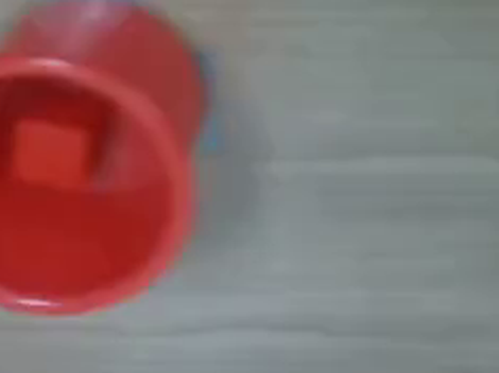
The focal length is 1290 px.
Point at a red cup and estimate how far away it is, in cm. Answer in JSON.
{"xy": [43, 157], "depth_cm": 45.5}
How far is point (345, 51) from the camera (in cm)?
46.8
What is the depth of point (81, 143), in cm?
45.0
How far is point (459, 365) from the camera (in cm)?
52.8
